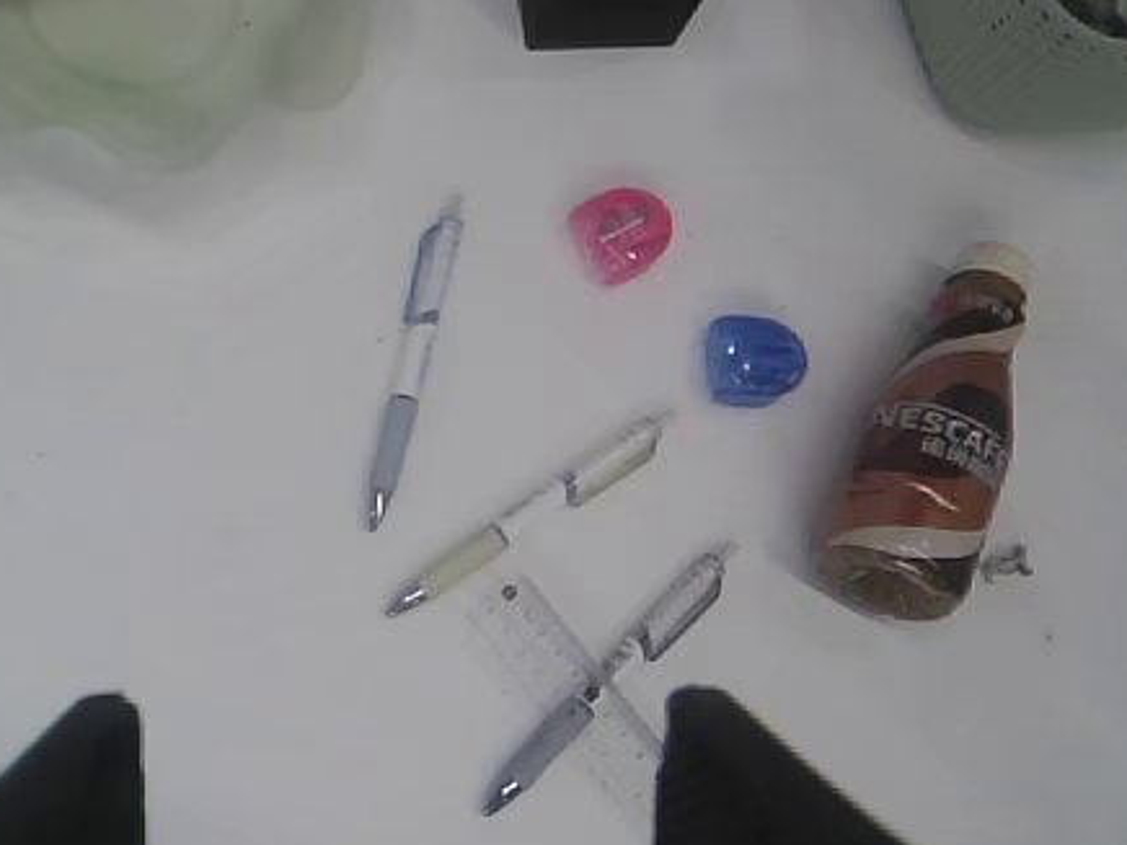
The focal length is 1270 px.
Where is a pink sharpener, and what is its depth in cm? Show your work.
Position in the image: (626, 226)
Edge pixels: (584, 254), (668, 208)
Span in the image = sqrt((668 - 584)^2 + (254 - 208)^2) = 96 px
True span: about 4.0 cm
Distance from the camera = focal length * true span / span in the image = 1270 * 4.0 / 96 = 52.9 cm
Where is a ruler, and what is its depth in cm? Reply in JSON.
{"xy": [541, 660], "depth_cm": 49.2}
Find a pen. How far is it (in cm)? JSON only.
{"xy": [438, 251], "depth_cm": 52.5}
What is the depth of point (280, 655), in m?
0.478
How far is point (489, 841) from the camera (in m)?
0.472
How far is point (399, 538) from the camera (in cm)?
49.7
